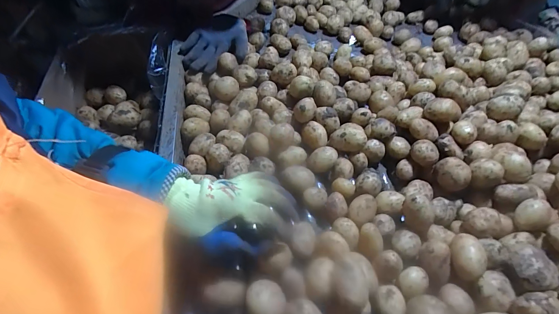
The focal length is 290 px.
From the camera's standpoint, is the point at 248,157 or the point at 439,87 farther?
the point at 439,87

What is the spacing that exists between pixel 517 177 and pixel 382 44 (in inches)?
17.48

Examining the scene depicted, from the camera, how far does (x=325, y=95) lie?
0.562 m

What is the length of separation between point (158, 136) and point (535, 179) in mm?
681

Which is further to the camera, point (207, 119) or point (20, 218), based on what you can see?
point (207, 119)

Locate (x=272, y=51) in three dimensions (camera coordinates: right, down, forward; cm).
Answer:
(-1.6, -24.2, 65.9)

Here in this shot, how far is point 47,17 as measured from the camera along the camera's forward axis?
886mm

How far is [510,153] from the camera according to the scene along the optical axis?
46.4 centimetres

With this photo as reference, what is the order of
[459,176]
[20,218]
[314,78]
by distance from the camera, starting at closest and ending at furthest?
[20,218] < [459,176] < [314,78]

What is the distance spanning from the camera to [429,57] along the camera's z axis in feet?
2.255

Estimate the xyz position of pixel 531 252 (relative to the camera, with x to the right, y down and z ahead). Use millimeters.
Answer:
(338, 127, 384)

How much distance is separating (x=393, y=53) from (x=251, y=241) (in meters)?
0.612

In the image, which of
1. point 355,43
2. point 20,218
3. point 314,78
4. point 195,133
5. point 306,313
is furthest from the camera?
point 355,43

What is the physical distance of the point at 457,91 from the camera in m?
0.561

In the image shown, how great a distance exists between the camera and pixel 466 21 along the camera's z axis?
2.776 ft

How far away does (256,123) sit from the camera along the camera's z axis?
0.544 m

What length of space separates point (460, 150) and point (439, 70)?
0.754 ft

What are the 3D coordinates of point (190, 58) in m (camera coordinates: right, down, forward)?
(-0.196, -0.218, 0.631)

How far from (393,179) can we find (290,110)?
237 millimetres

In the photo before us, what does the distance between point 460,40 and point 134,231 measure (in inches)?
37.63

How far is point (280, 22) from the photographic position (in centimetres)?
75.5

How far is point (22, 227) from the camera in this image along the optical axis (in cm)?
14.1

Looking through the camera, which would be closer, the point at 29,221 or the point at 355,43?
the point at 29,221
